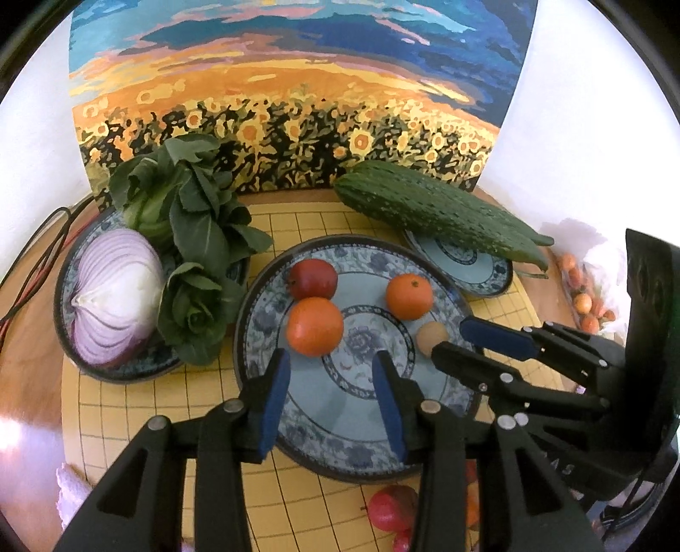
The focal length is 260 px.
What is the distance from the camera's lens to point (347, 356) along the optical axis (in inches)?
6.51

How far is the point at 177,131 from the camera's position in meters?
0.161

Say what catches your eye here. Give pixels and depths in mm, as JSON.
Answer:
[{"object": "red apple", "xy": [313, 278], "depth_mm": 158}, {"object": "bumpy green gourd", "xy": [438, 215], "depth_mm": 197}, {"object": "yellow grid mat", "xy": [128, 416], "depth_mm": 115}, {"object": "small brown kiwi", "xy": [430, 334], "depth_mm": 163}, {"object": "halved red onion", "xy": [113, 297], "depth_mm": 106}, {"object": "large blue patterned plate", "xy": [340, 429], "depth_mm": 138}]

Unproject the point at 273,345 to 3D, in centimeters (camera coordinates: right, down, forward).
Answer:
(-3.4, 3.4, 15.7)

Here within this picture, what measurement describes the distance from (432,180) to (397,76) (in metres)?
0.112

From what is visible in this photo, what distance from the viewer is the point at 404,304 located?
0.560ft

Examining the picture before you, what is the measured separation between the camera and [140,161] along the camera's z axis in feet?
0.408

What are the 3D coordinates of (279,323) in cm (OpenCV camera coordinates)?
(-3.2, 2.2, 16.6)

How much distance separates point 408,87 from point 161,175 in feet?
0.769

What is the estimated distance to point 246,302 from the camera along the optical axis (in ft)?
0.509

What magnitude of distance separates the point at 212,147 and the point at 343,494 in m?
0.245

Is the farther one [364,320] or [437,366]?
[364,320]

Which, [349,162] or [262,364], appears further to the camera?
[349,162]

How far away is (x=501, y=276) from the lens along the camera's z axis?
0.235 meters

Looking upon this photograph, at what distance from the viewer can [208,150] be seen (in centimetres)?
14.8

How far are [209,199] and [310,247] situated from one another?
8.1 cm

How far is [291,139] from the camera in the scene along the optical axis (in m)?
0.210

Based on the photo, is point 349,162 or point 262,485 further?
point 349,162
